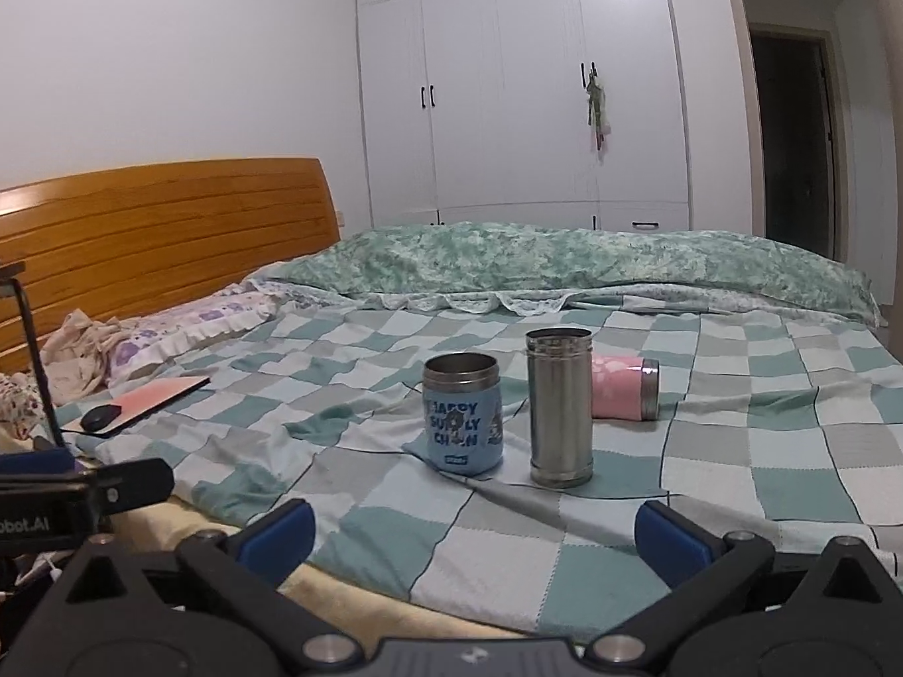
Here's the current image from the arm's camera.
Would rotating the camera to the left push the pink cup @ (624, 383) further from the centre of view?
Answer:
yes
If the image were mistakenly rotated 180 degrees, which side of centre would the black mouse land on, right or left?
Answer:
right
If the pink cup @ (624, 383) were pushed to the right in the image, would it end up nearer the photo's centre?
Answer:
no
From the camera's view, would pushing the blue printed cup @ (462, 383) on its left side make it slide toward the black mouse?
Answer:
no
